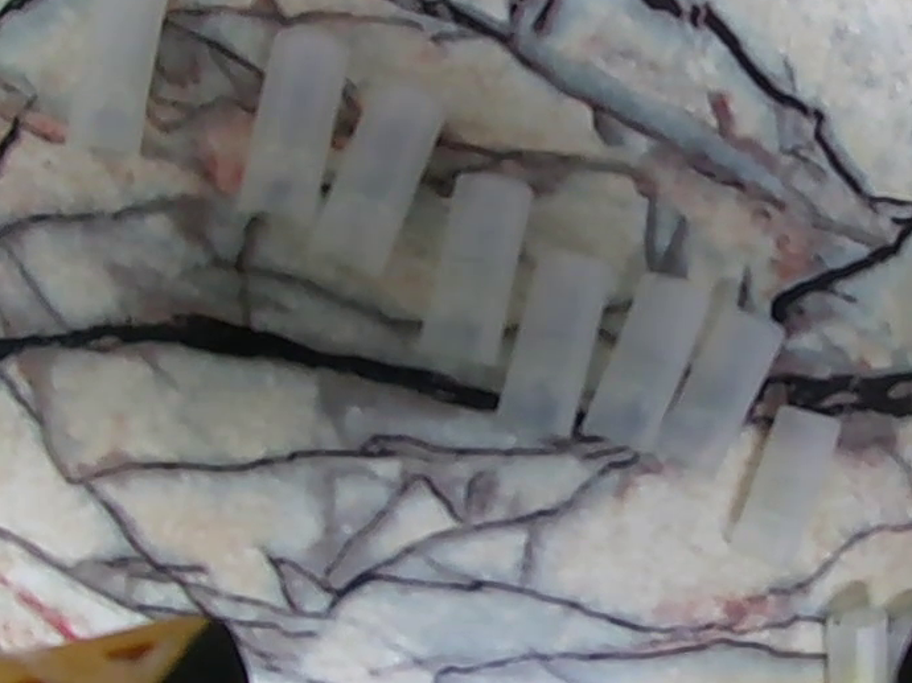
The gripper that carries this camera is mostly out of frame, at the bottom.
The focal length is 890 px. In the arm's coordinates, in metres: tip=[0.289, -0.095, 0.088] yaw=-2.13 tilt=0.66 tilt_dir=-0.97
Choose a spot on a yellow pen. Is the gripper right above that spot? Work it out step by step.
Yellow pen: pixel (855, 638)
Where the gripper would land: (408, 517)
Offset right in the picture ≈ 0.105 m
Offset up in the picture ≈ -0.040 m
Picture right, in the arm's axes = (cos(yaw), sin(yaw)) = (cos(-2.13), sin(-2.13)) = (-0.531, -0.848)
Picture up, in the arm's axes = (-sin(yaw), cos(yaw)) = (0.848, -0.531)
Move = offset right × picture right + offset up × picture up = 0.105 × (-0.531, -0.848) + (-0.040) × (0.848, -0.531) = (-0.090, -0.068) m
New position = tip + move = (0.289, -0.095) + (-0.090, -0.068) = (0.199, -0.163) m
Distance to move = √((-0.090)² + (-0.068)²) = 0.113 m
Lined up (within 0.02 m)? 0.113 ≥ 0.02, so no
